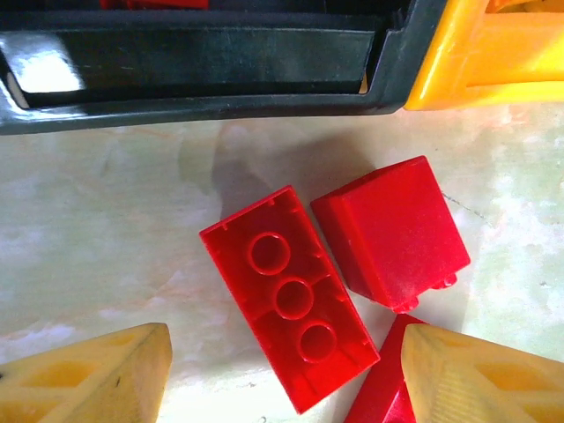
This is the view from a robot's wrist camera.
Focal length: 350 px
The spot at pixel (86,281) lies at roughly 11.4 centimeters from the camera.
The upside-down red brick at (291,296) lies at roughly 11.0 centimeters from the camera.
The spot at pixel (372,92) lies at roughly 10.0 centimeters from the camera.
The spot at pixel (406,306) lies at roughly 10.9 centimeters from the camera.
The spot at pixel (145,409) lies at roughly 7.9 centimeters from the camera.
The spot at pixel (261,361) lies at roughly 12.6 centimeters from the camera.
